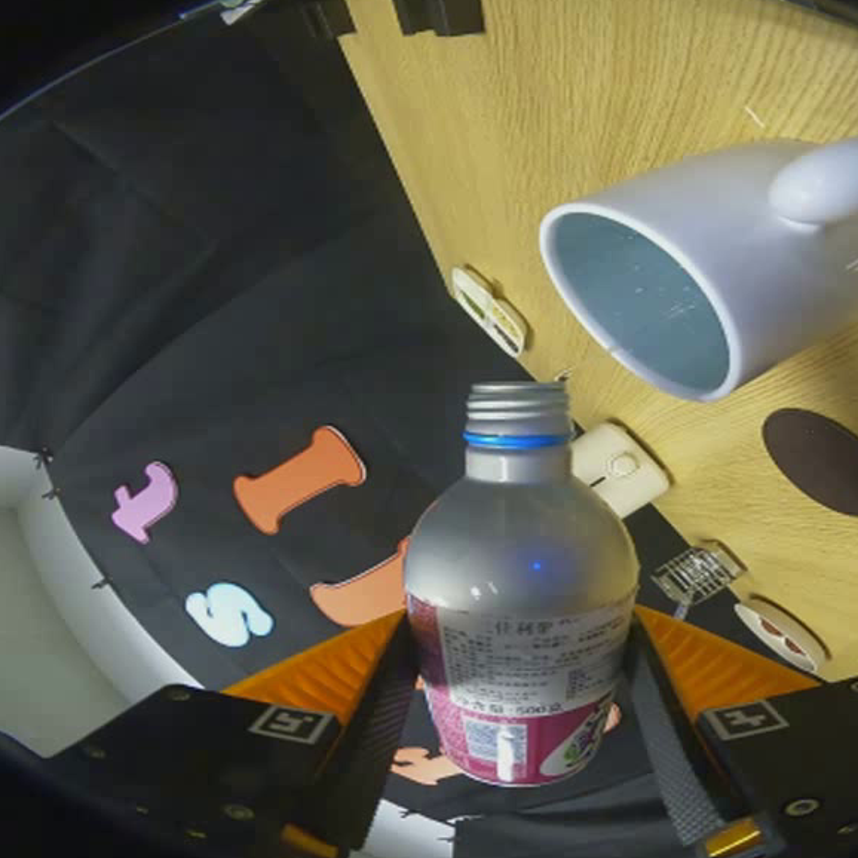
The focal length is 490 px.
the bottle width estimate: 5.8 centimetres
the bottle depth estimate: 10.6 centimetres
